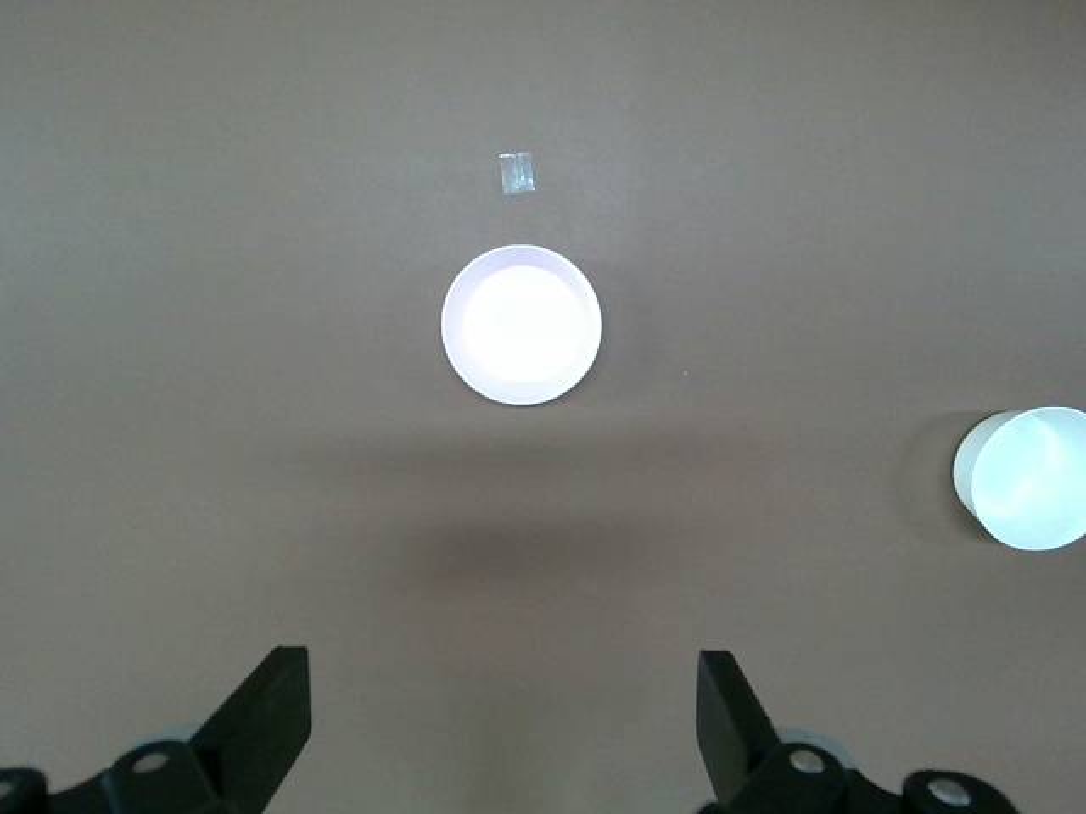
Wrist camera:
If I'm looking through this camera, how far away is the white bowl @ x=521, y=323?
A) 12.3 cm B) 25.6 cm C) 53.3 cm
C) 53.3 cm

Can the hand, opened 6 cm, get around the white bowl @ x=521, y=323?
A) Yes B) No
B) No

